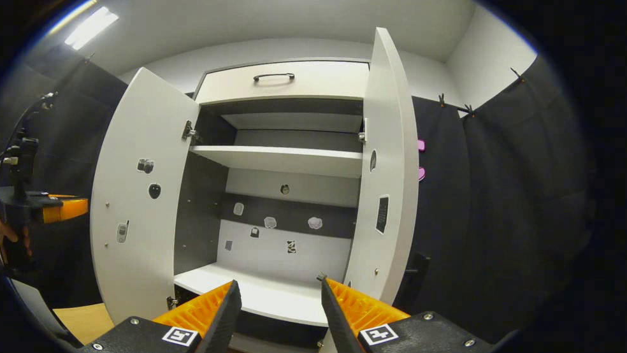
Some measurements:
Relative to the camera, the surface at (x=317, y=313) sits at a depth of 49 cm.
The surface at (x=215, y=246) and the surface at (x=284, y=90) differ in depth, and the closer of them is the surface at (x=284, y=90).
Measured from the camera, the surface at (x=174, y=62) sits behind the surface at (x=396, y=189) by 117 cm.
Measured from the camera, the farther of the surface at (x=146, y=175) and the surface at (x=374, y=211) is the surface at (x=146, y=175).
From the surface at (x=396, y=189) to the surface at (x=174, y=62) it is 224 cm.
